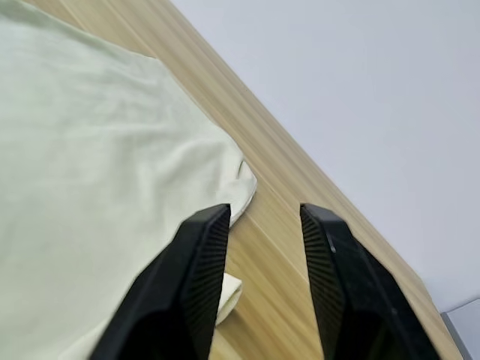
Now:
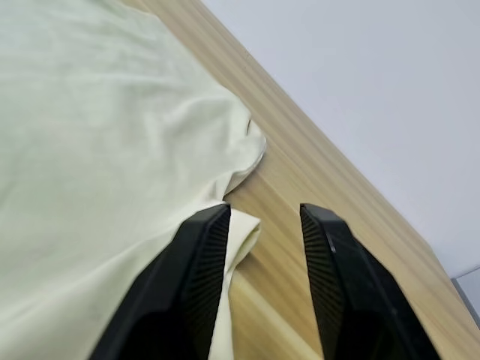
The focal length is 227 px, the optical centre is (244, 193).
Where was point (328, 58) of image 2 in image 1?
[318, 102]
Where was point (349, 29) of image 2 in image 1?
[338, 77]
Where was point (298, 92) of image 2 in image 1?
[291, 130]
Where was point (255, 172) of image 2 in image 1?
[245, 215]
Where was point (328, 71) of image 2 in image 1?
[319, 113]
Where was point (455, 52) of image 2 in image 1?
[438, 101]
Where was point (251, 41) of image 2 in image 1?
[248, 82]
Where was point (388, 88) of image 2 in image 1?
[375, 131]
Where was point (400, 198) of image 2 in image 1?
[389, 234]
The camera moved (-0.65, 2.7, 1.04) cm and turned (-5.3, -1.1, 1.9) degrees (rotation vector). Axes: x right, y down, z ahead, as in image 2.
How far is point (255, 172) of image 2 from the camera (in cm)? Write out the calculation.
Match in image 1: (245, 215)
Lens distortion: small
With the camera's turn undone = (245, 215) rotated by (5.3, 1.1, -1.9) degrees = (250, 194)
Parallax in y = 194 - 172 = 22 px
Pixels from centre = 194 - 193 = 1 px
Depth = (focal length · move down - pixels from centre · move ahead) / parallax = (227 · 2.7 - 1 · 1.04) / 22 = (612.9 - 1.04) / 22 = 611.86 / 22 = 27.8 cm
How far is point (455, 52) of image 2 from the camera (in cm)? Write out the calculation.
Match in image 1: (438, 101)
Lens distortion: too large to triangulate
Depth ≈ 43.9 cm
